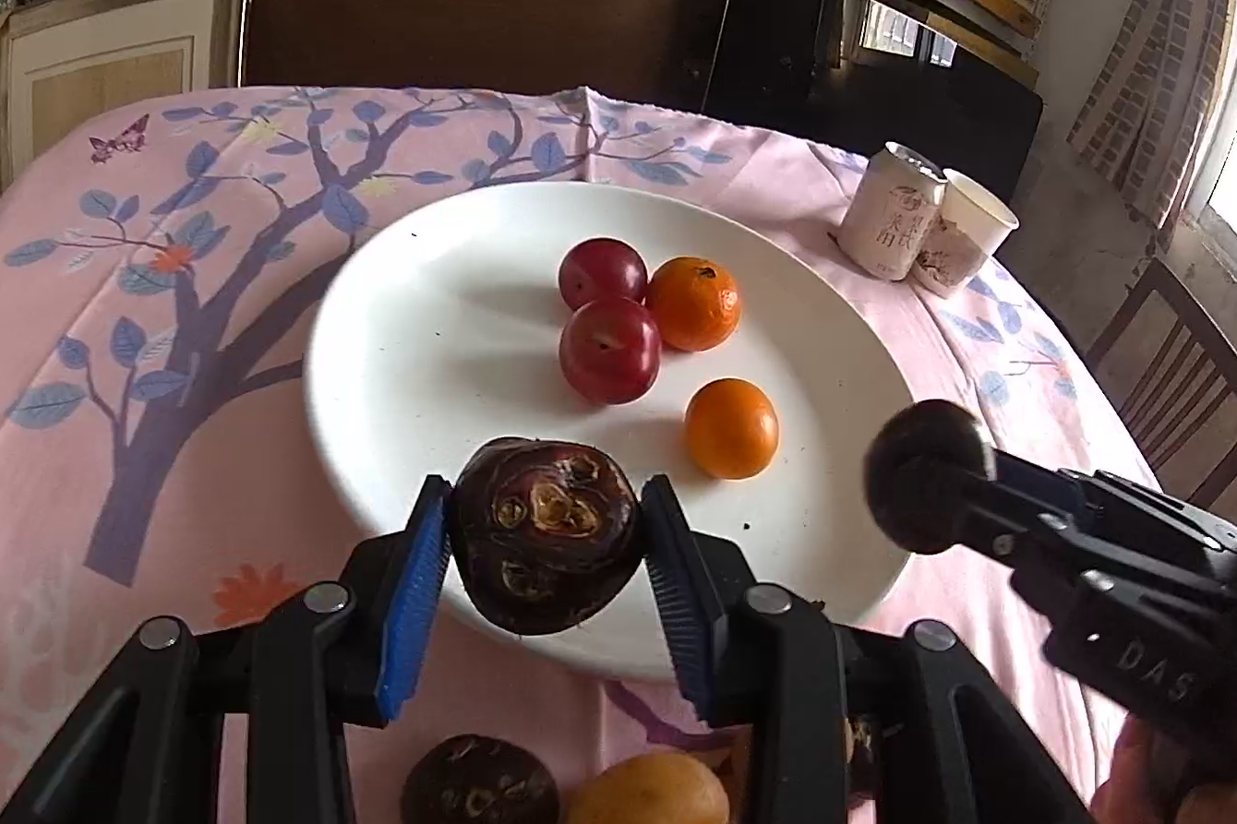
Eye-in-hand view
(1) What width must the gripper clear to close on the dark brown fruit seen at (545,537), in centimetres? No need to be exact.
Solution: 4cm
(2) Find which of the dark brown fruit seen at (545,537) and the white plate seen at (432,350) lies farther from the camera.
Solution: the white plate
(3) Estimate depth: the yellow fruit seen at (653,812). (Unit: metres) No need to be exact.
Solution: 0.10m
